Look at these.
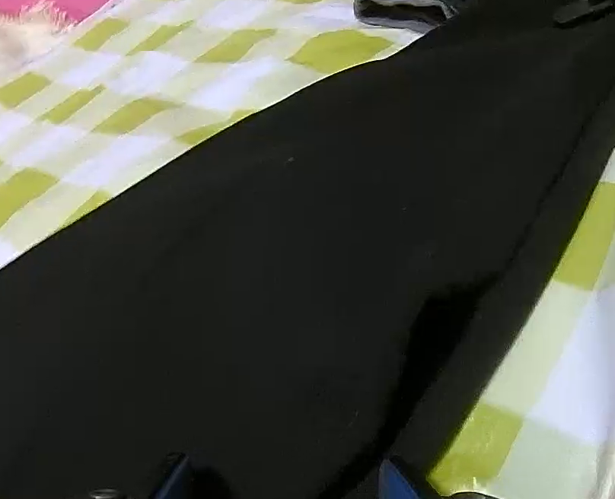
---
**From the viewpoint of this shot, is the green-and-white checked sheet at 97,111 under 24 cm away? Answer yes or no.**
no

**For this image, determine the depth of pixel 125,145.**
34.9 cm

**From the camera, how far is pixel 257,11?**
48.1 cm

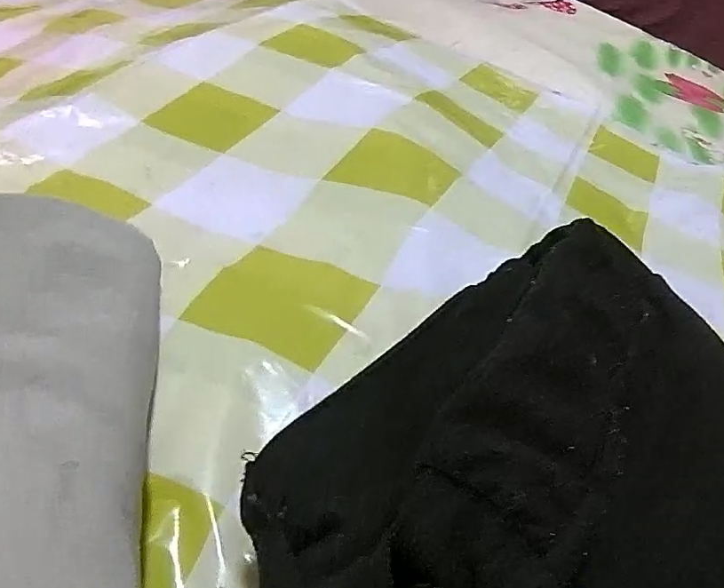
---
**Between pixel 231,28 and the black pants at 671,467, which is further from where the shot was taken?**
pixel 231,28

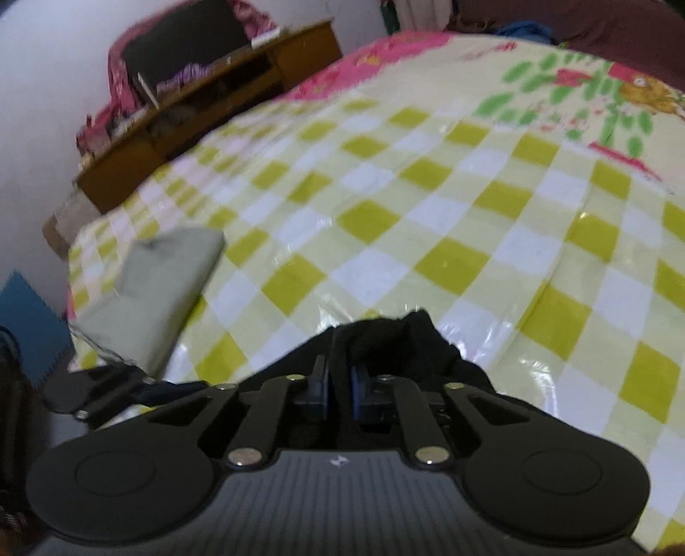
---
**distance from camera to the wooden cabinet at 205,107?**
107.9 cm

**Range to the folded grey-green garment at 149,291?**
36.2 cm

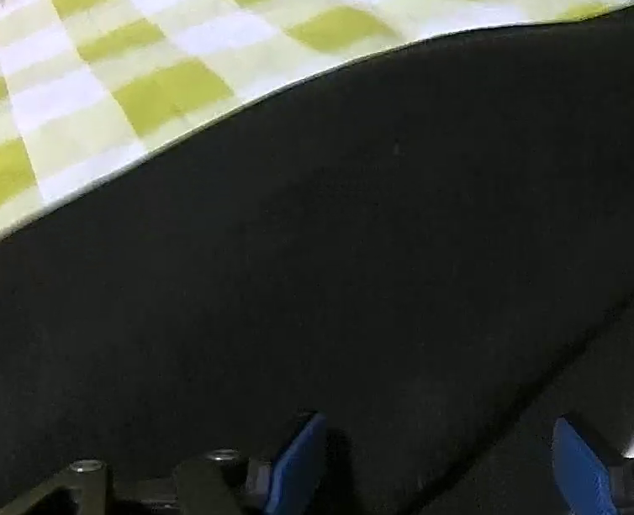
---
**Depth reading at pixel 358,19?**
35.9 cm

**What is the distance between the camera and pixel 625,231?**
18.5 cm

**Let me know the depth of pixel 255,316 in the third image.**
29.7 cm

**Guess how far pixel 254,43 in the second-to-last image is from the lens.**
118.2 cm

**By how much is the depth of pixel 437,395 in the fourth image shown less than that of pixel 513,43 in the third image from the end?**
46.6 cm

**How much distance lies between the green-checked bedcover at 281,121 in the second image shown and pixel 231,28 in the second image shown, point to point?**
13.0 cm

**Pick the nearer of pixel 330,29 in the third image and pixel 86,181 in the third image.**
pixel 86,181 in the third image

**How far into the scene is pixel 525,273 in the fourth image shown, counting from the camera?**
17.8 cm

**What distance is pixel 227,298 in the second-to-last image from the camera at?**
32.9 cm

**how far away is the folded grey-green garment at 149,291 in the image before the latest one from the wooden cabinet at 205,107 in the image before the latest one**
109.6 cm

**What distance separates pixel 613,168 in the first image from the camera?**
20.7 cm

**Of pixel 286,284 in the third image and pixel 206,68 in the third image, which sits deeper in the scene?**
pixel 206,68 in the third image

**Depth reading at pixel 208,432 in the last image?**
16.1 cm

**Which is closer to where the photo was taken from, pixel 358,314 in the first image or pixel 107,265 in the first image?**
pixel 358,314 in the first image

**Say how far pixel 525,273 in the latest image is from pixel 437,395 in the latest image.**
4.8 cm

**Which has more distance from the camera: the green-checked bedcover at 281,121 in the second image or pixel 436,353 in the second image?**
the green-checked bedcover at 281,121 in the second image

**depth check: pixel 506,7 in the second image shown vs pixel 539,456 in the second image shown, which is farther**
pixel 506,7 in the second image shown

